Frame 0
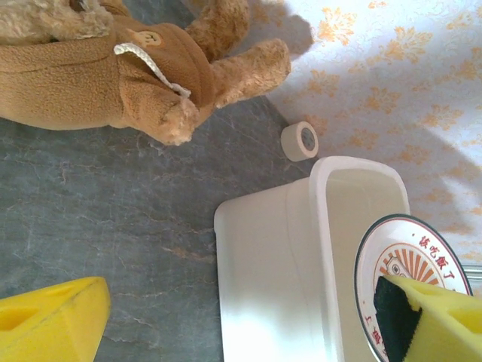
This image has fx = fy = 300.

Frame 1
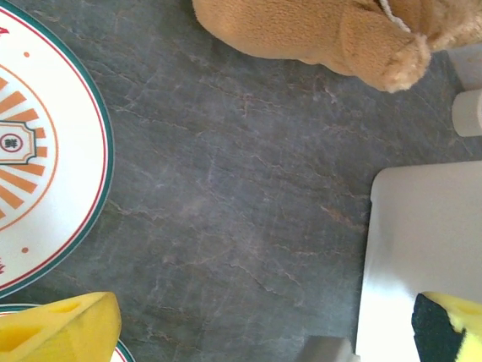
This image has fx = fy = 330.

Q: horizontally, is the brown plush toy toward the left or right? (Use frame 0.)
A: left
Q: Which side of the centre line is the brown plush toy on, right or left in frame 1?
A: right
